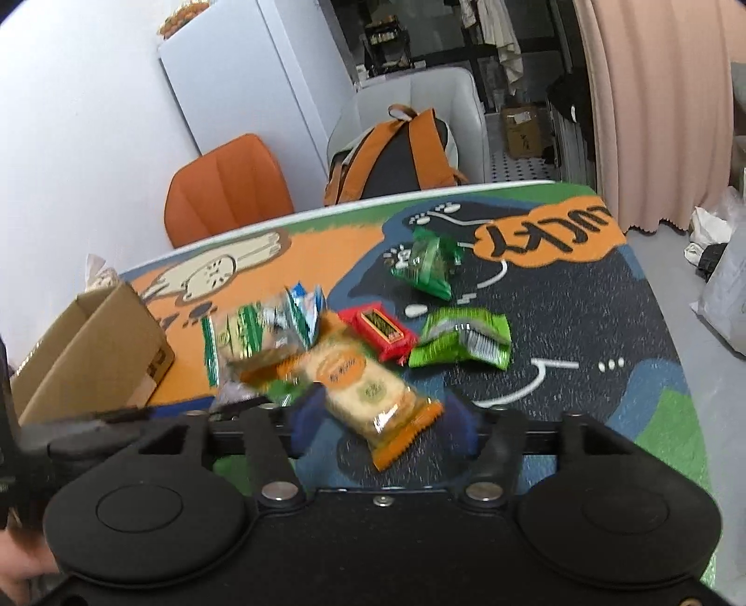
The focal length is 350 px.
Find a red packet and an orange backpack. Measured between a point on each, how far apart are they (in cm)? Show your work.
Red packet: pixel (392, 339), depth ≈ 22.2 cm
Orange backpack: pixel (400, 156), depth ≈ 70.5 cm
Gap in the image plane ≈ 34.7 cm
Depth gap = 70.5 - 22.2 = 48.3 cm
Straight-line distance = √(gap in the image plane² + depth gap²) = √(34.7² + 48.3²) = 59.5 cm
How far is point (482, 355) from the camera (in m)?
0.193
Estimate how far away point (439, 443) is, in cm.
17.3
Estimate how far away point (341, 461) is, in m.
0.182
